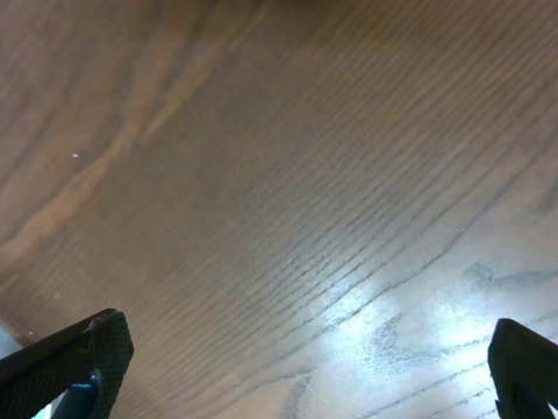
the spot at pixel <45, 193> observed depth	25 cm
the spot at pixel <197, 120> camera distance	22 cm
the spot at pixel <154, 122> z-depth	23 cm
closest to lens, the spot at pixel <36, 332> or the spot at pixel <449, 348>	the spot at pixel <449, 348>
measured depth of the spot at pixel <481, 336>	22 cm
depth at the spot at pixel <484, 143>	19 cm
